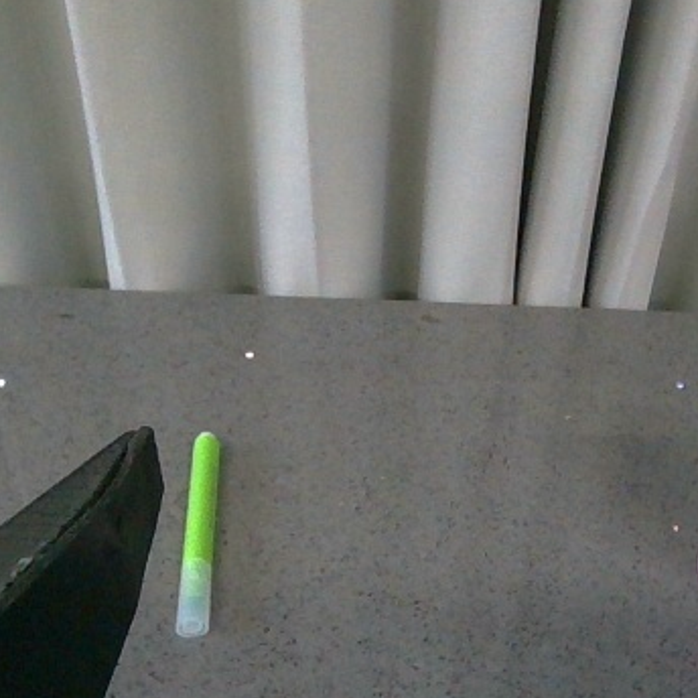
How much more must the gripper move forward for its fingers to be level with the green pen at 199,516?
In the gripper's forward direction, the gap from the tips to the green pen at 199,516 measures 24.3 cm.
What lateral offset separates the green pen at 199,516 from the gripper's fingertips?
Lining my fingers up with the green pen at 199,516 takes a sideways move of 12.0 cm left.
